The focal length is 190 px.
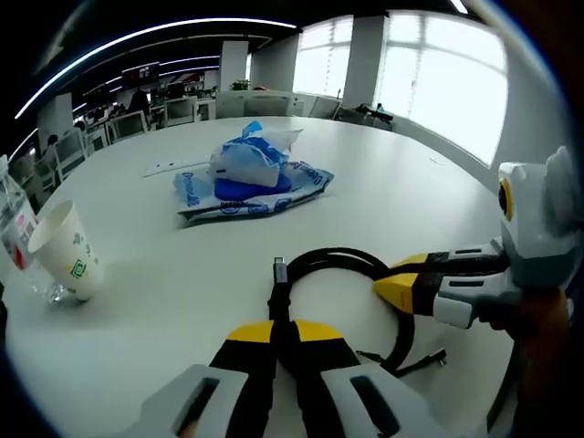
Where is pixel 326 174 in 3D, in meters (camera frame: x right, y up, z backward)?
(0.055, 0.085, -0.285)

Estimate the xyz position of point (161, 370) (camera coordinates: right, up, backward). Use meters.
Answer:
(-0.094, -0.103, -0.088)

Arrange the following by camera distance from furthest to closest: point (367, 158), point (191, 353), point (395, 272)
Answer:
point (367, 158) > point (395, 272) > point (191, 353)

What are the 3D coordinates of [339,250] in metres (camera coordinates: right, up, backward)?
(0.050, -0.021, -0.193)

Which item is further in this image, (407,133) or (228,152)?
(407,133)

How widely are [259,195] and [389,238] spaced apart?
0.184 meters

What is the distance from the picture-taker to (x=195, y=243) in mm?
189

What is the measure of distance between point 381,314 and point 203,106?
8.667ft

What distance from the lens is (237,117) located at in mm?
908

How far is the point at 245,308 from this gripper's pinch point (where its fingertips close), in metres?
0.041

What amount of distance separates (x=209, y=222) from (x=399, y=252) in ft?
0.781

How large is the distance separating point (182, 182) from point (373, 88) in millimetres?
2555

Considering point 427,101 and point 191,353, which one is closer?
point 191,353

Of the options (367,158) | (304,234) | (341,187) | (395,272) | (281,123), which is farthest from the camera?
(281,123)

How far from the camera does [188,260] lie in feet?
0.560

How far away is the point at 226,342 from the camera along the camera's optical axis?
3.03 inches

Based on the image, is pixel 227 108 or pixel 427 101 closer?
pixel 227 108

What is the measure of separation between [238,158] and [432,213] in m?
0.371

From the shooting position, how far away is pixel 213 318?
13.3 centimetres

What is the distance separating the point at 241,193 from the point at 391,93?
96.43 inches

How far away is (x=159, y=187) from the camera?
0.268 m

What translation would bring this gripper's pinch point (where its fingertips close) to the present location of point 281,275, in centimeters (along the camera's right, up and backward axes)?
(-0.5, 1.4, -3.0)

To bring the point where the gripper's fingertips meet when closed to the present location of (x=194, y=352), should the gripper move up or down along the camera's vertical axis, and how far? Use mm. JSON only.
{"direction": "down", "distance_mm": 39}

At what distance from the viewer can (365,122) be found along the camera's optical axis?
5.828 feet

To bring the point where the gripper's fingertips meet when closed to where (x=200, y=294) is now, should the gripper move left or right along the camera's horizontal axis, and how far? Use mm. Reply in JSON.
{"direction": "left", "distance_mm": 75}

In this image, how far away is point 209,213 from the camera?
0.693ft

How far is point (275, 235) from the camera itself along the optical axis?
0.213 metres
